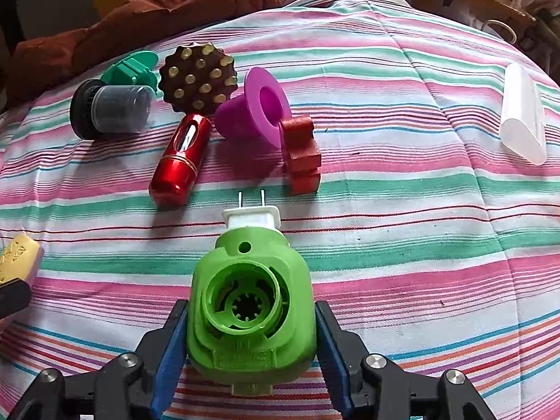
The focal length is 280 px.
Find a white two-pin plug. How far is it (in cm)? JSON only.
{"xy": [252, 215], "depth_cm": 13.1}
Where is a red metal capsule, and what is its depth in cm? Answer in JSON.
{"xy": [180, 164], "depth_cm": 16.2}
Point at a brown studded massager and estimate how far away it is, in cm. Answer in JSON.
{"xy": [198, 78], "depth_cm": 18.8}
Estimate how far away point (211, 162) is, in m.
0.187
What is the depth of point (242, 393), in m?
0.098
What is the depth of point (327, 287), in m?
0.132
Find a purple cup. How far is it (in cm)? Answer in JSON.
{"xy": [253, 107], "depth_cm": 15.1}
